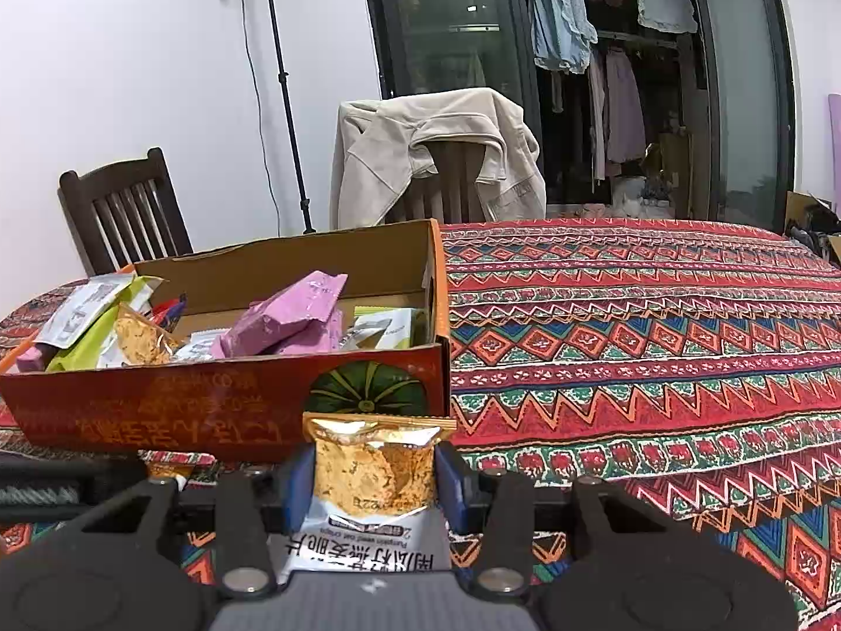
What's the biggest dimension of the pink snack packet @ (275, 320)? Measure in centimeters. 9
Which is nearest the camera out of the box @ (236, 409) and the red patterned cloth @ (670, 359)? box
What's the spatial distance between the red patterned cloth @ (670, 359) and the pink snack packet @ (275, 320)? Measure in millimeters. 270
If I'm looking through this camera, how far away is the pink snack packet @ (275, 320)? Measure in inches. 9
